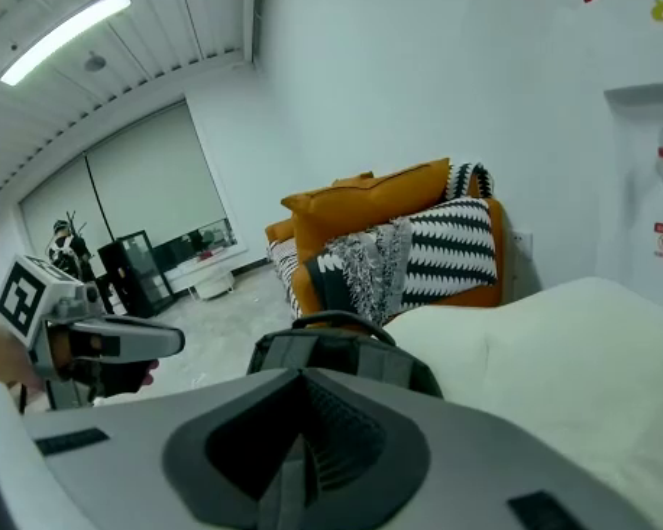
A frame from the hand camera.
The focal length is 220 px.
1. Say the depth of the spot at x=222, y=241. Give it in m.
About 2.829 m
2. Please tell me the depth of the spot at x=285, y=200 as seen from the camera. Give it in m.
About 0.498 m
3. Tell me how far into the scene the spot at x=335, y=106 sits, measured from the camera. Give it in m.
About 1.312 m
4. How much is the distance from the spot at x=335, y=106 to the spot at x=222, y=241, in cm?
About 232.2 cm
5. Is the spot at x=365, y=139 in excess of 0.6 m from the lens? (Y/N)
Y
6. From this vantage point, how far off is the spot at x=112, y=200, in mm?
About 2160 mm
